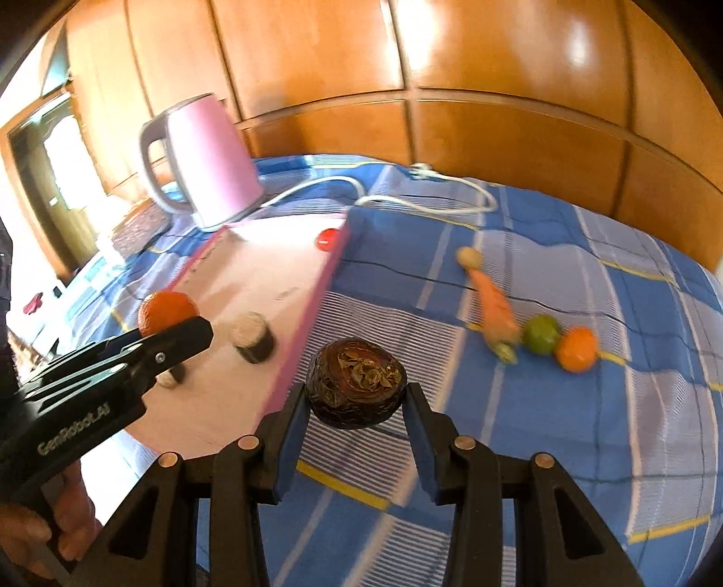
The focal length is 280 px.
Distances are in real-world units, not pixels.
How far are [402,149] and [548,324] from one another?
0.396 m

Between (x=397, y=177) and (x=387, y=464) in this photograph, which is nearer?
(x=387, y=464)

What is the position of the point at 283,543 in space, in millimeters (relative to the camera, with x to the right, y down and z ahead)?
(-43, 137, 121)

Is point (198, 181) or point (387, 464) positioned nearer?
point (387, 464)

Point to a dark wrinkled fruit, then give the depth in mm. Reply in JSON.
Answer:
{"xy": [355, 383], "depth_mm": 105}

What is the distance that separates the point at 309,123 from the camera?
44.6cm

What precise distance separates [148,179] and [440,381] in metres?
0.463

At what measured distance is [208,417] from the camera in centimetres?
18.6

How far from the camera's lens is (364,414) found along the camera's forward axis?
10.2 cm

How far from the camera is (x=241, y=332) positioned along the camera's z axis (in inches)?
8.21

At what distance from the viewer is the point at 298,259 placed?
1.008ft

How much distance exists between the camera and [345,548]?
0.117 meters

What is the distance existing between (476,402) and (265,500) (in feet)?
0.505

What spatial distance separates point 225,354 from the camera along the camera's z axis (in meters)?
0.228

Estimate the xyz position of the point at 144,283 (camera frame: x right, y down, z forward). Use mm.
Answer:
(-351, -53, 366)

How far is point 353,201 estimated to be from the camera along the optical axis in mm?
386

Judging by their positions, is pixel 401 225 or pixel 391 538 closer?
pixel 391 538

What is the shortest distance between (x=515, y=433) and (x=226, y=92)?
0.753 m

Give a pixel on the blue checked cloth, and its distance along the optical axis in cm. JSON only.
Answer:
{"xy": [565, 434], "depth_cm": 13.6}
